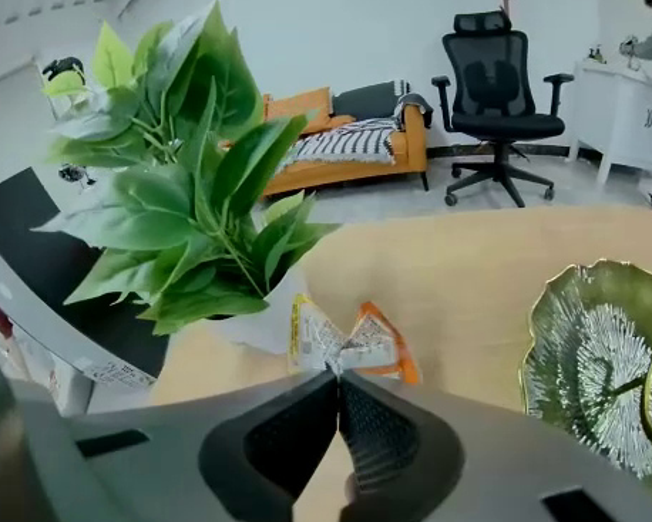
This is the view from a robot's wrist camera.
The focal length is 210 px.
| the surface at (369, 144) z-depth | 1.112 m |
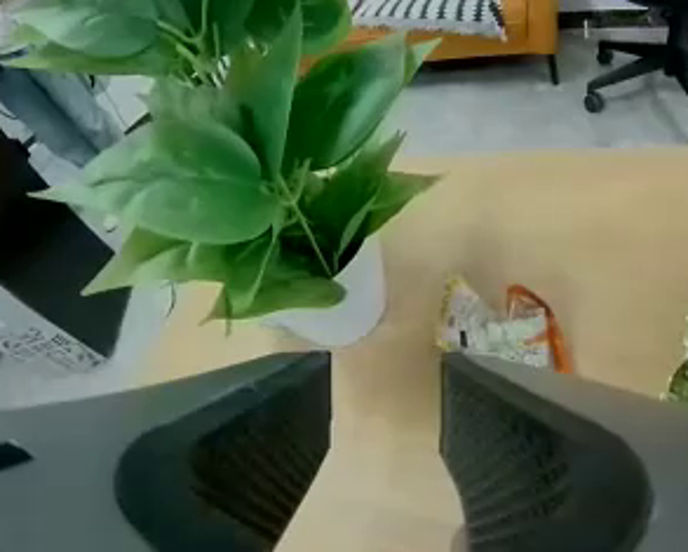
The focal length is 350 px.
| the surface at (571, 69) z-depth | 1.064 m |
